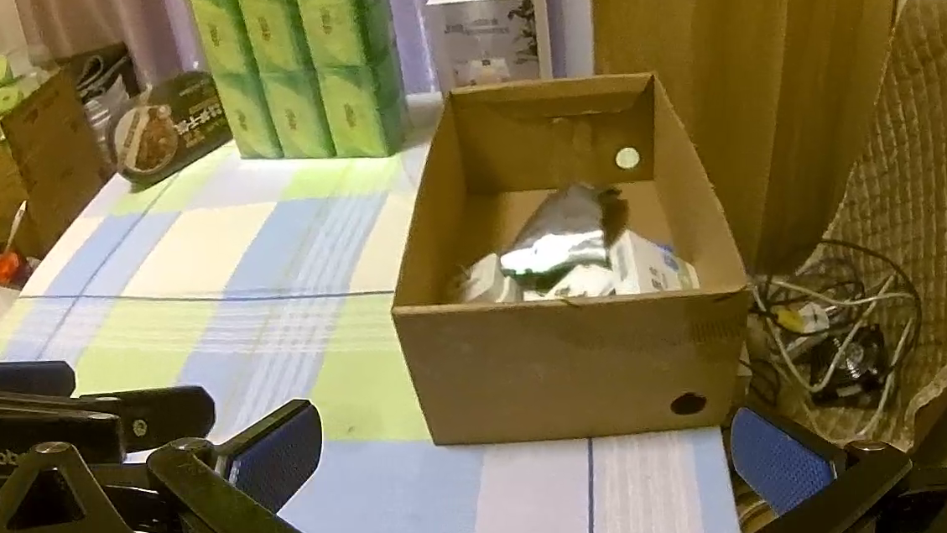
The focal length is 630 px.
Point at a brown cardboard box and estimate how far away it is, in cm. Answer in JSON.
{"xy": [544, 370], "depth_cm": 38.5}
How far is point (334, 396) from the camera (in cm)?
48.2
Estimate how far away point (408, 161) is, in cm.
77.6
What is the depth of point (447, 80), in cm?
78.2
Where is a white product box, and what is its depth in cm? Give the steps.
Position in the image: (484, 22)
Edge pixels: (428, 37), (548, 22)
Size in pixels = √((548 − 428)² + (37 − 22)²) = 121 px
Actual size ≈ 15.0 cm
Distance = focal length × actual size / size in pixels = 630 × 15.0 / 121 = 78.1 cm
